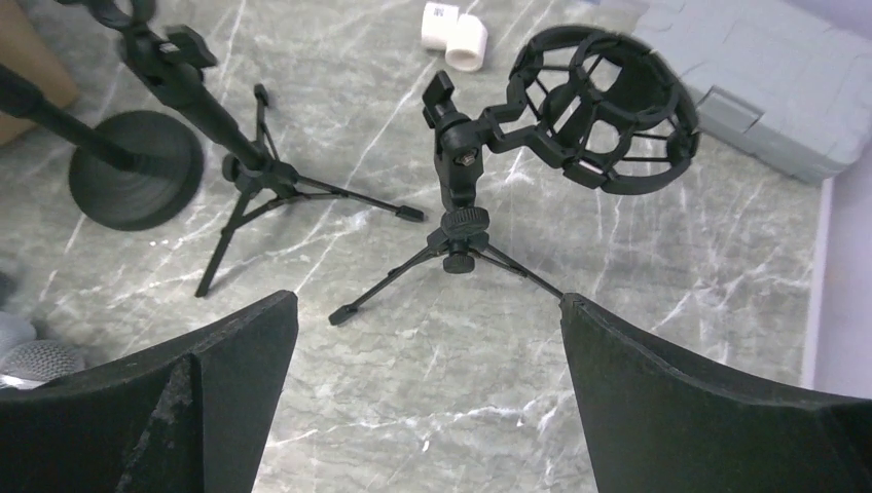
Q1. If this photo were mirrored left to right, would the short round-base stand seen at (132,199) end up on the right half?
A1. yes

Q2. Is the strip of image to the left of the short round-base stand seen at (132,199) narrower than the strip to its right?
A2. yes

